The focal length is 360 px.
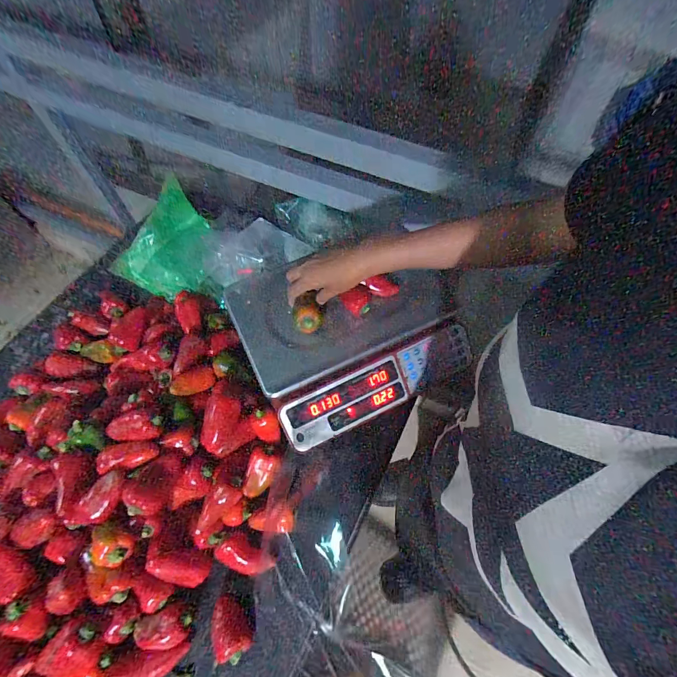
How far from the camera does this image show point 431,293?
594 millimetres

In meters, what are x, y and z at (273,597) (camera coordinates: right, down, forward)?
(-0.090, 0.361, 0.475)

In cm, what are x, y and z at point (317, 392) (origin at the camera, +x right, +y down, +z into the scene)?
(-3.3, 8.6, 55.5)

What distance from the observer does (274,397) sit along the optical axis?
53.2cm

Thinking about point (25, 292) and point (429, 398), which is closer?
point (429, 398)

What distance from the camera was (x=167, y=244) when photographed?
727 mm

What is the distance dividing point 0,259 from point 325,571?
174.8 cm

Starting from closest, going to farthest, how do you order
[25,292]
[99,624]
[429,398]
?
[99,624]
[429,398]
[25,292]

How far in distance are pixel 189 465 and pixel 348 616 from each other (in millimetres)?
313

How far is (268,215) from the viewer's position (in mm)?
811

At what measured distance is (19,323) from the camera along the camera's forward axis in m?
1.568

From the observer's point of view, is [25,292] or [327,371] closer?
[327,371]

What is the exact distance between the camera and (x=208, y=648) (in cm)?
44.6

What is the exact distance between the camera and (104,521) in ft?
1.522

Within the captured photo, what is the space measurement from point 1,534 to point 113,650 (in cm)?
21.0

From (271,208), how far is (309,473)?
56.3 centimetres

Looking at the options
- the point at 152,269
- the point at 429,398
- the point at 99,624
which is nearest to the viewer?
the point at 99,624

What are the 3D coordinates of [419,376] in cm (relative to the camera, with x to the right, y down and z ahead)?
(14.0, 6.6, 59.9)

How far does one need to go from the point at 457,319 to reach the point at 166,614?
59.6 cm

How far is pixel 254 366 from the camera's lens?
55.6 cm

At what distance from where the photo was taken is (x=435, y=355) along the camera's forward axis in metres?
0.603

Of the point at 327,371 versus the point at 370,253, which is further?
the point at 327,371

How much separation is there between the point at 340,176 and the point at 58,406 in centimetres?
64.5
